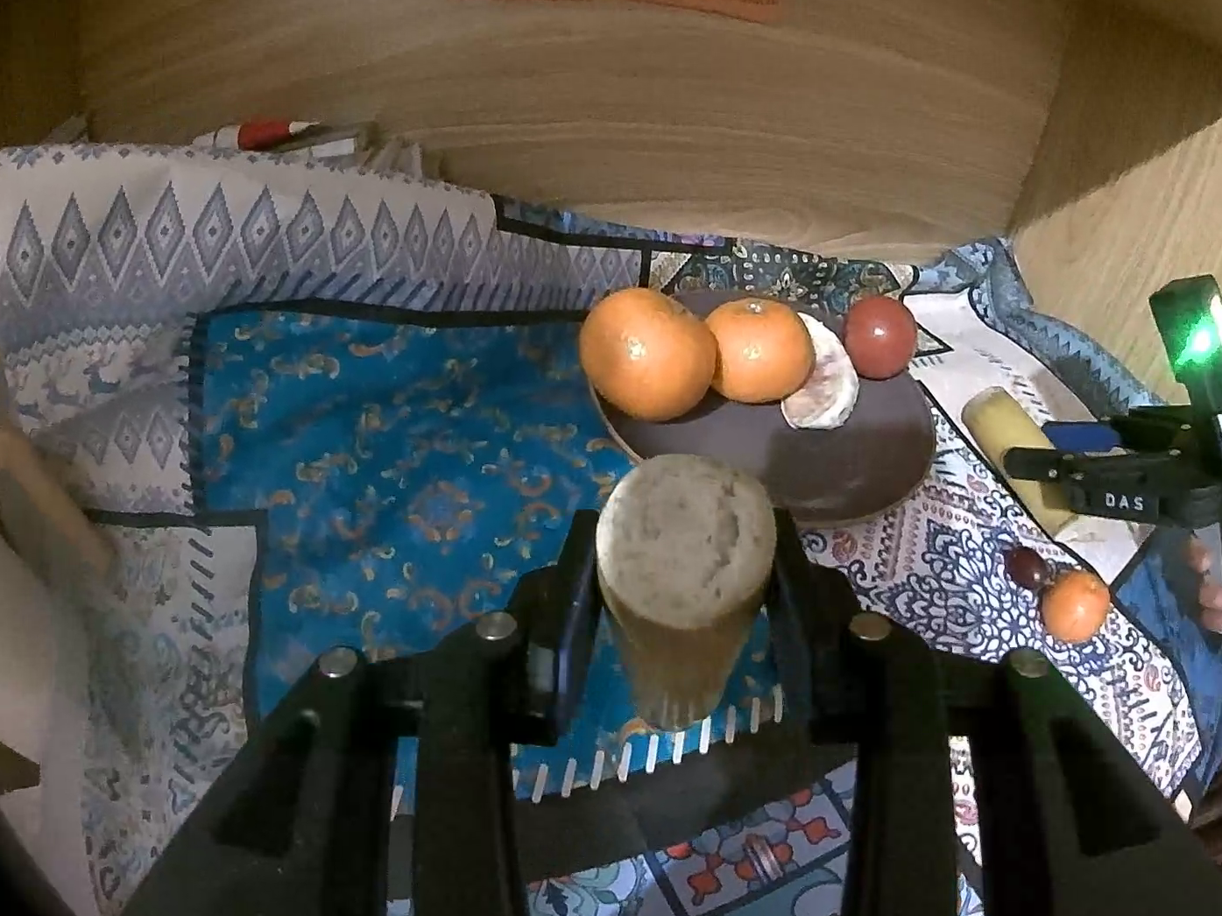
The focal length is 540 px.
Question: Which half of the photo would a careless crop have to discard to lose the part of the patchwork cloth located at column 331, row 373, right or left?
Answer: left

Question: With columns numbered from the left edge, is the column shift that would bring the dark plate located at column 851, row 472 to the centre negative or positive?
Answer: negative

